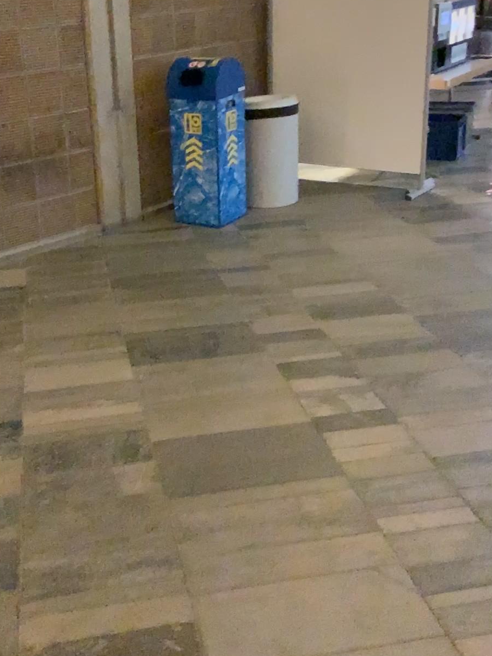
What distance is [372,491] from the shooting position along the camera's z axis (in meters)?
2.82

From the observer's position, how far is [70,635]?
88.0 inches

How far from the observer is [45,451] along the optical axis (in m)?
3.06

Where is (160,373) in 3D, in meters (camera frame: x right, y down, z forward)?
(-0.36, 0.19, 3.62)

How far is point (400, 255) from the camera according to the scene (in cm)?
493

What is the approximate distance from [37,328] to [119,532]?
167 cm

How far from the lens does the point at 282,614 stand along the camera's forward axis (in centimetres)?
231

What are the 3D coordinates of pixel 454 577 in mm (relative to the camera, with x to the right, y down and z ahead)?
(561, 672, 2445)

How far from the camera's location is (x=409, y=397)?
3.40 m

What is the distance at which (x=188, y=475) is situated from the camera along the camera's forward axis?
292 centimetres

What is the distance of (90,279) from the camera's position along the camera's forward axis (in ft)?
15.2

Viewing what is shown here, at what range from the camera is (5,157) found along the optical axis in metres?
4.84

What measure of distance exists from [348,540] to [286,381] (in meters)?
1.04

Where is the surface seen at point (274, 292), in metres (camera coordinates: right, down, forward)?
(0.15, -0.19, 4.46)
